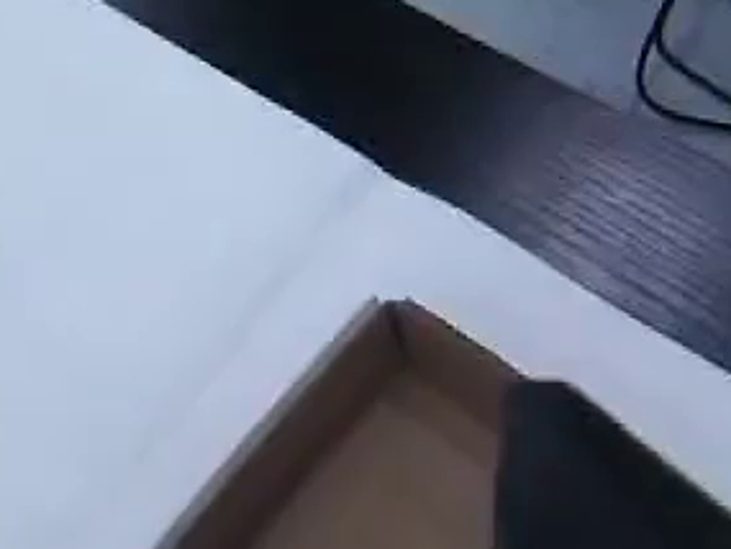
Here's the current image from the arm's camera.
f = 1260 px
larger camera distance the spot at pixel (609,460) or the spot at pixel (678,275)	the spot at pixel (678,275)
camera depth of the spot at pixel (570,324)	45.3 cm
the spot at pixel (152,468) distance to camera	44.1 cm
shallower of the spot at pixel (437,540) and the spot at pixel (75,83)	the spot at pixel (437,540)
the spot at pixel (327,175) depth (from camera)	48.5 cm
